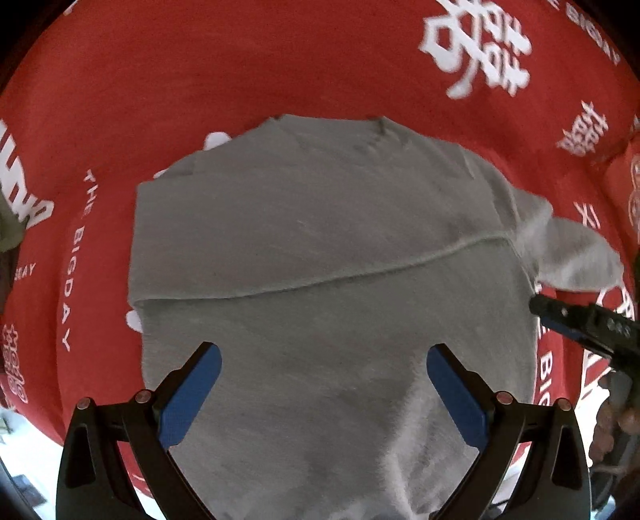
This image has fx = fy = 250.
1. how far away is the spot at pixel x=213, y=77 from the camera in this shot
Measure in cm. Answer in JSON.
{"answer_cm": 19.0}
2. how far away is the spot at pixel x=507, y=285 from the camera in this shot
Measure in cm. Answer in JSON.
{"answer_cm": 21.2}
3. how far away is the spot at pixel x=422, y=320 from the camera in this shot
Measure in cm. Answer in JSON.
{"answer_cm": 19.5}
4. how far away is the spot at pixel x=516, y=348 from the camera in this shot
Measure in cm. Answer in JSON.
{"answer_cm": 19.9}
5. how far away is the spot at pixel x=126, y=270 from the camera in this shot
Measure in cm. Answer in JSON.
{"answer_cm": 20.8}
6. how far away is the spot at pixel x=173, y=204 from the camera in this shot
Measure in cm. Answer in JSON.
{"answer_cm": 22.2}
